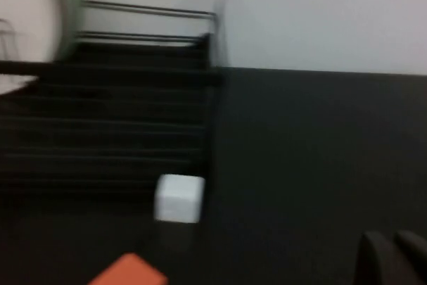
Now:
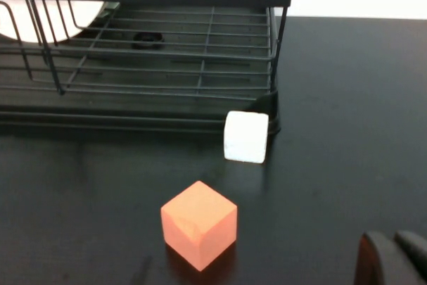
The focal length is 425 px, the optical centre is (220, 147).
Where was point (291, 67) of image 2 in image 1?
[227, 123]
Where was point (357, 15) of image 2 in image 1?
[291, 68]
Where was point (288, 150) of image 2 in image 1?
[219, 211]
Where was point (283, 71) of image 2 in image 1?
[219, 127]
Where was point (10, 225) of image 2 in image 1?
out of view
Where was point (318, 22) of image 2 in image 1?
[254, 76]
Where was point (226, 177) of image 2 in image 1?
[158, 241]
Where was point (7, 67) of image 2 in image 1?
out of view
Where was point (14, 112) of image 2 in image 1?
out of view
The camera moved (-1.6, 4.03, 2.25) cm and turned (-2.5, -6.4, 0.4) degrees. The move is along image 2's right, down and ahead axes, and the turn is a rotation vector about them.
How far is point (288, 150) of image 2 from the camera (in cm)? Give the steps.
Match in image 1: (219, 211)
Lens distortion: small
Without the rotation = (219, 211) rotated by (2.5, 6.4, -0.4) degrees = (267, 192)
Parallax in y = 192 - 150 = 42 px
Pixels from centre = 192 - 147 = 45 px
Depth = (focal length * move down - pixels from centre * move ahead) / parallax = (425 * 4.03 - 45 * 2.25) / 42 = (1712.75 - 101.25) / 42 = 1611.5 / 42 = 38.4 cm
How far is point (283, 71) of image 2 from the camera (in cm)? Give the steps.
Match in image 1: (219, 127)
Lens distortion: small
Without the rotation = (219, 127) rotated by (2.5, 6.4, -0.4) degrees = (267, 108)
Parallax in y = 108 - 71 = 37 px
Pixels from centre = 108 - 147 = -39 px
Depth = (focal length * move down - pixels from centre * move ahead) / parallax = (425 * 4.03 - (-39) * 2.25) / 37 = (1712.75 - (-87.75)) / 37 = 1800.5 / 37 = 48.7 cm
